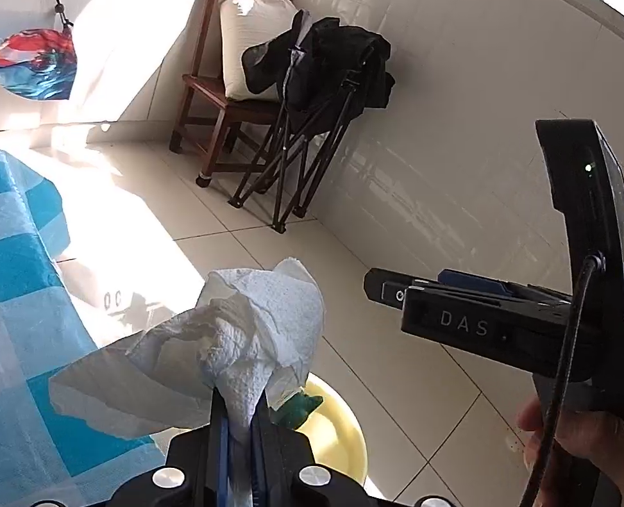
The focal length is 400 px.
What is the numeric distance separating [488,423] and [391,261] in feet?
1.877

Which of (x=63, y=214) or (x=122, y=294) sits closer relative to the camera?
(x=63, y=214)

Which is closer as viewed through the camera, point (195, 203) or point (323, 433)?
point (323, 433)

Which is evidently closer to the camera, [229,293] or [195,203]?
[229,293]

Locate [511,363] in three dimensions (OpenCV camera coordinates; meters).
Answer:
(0.076, 0.037, 0.130)

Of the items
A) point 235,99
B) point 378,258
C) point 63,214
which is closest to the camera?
point 63,214

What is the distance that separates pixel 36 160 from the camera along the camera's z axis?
95.7 centimetres

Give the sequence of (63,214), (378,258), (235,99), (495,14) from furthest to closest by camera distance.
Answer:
(378,258) → (235,99) → (495,14) → (63,214)

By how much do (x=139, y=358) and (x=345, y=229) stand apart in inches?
48.04

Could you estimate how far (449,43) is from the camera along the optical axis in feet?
3.148

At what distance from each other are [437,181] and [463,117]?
20.2cm

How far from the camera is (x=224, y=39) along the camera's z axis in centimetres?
109.5

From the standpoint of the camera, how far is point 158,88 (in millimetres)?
1194

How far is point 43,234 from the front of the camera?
381mm

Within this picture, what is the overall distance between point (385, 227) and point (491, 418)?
65.9cm

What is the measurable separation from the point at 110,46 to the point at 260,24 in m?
0.456

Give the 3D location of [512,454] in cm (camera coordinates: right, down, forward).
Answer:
(60.3, 53.2, 91.4)

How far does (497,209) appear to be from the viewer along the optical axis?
0.983 metres

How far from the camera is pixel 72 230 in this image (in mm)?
807

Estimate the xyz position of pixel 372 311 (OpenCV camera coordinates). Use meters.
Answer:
(0.174, 0.158, 1.101)

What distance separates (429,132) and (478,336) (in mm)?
1040

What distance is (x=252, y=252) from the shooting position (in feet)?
3.458

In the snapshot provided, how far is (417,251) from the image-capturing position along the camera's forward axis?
116.6cm
